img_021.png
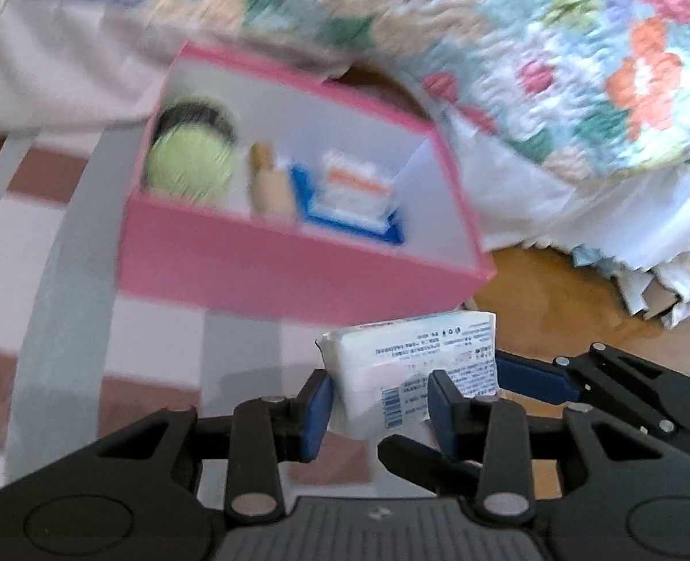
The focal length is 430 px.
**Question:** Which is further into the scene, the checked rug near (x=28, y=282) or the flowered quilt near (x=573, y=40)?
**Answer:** Farther: the flowered quilt

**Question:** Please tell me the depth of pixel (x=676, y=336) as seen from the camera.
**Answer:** It's roughly 37.2 in from the lens.

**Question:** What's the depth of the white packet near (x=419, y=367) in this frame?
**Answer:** The white packet near (x=419, y=367) sits about 5.7 in away.

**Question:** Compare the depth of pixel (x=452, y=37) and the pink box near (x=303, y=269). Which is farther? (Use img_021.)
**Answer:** Pixel (x=452, y=37) is the more distant one.

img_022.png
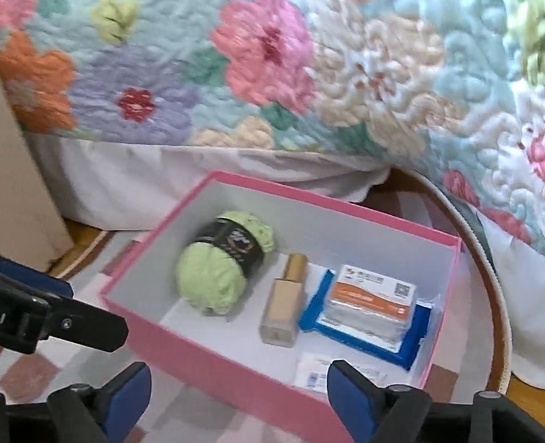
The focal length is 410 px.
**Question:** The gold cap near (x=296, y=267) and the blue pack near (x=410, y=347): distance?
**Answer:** Straight line: 5.9 in.

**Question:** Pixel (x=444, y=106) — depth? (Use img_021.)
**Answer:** Depth: 17.8 in.

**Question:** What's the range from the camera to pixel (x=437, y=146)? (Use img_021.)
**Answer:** Looks like 17.6 in.

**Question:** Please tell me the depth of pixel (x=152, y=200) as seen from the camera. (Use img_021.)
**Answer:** Somewhere near 8.9 in.

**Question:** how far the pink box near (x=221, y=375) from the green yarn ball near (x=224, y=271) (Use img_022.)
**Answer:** About 4.8 in apart.

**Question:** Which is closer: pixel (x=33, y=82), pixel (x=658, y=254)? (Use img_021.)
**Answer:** Pixel (x=33, y=82), by the look of it.

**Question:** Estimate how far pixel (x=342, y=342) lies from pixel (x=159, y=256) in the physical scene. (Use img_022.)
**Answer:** 8.1 in or so.

